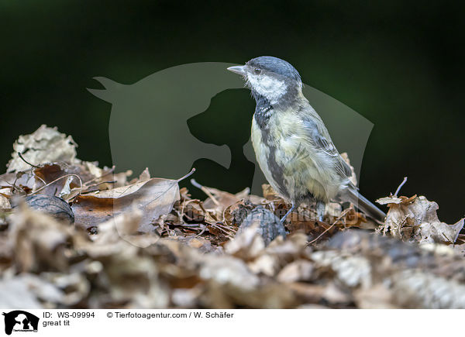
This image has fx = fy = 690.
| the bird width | 1.8 in |
